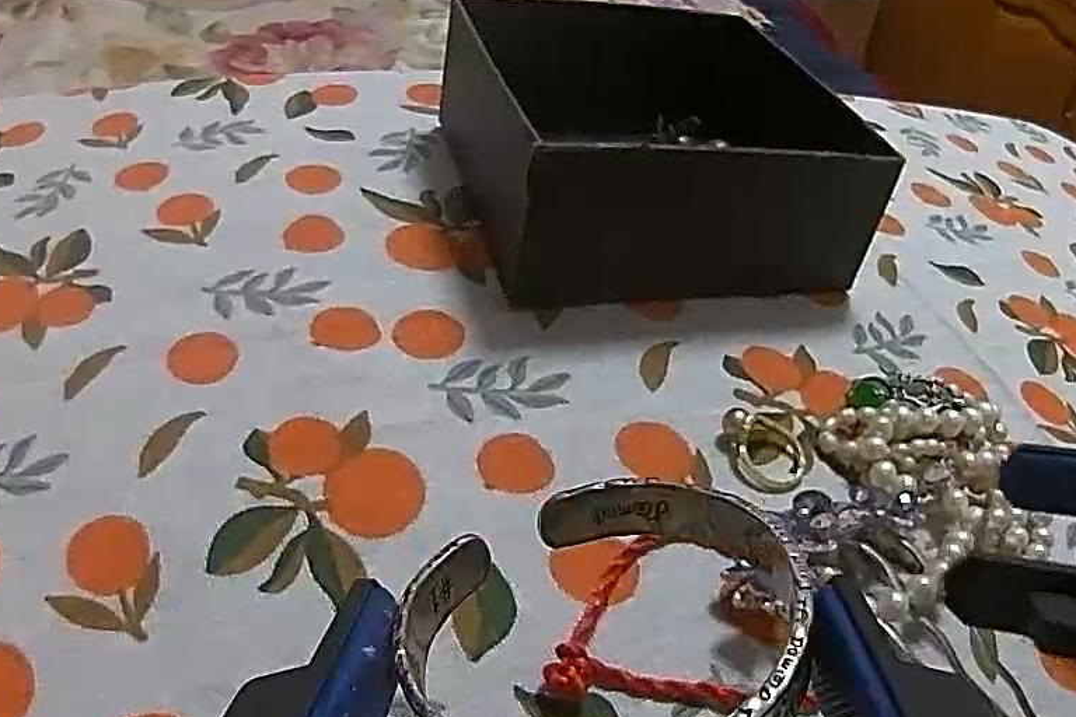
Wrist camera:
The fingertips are 5.0 centimeters off the table.
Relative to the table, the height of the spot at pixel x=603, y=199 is 4.1 centimeters.
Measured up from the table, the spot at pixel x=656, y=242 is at 2.5 centimeters.
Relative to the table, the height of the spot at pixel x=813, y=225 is 3.1 centimeters.
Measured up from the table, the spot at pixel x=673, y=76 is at 2.9 centimeters.
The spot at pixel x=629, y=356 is 0.0 centimeters above the table.
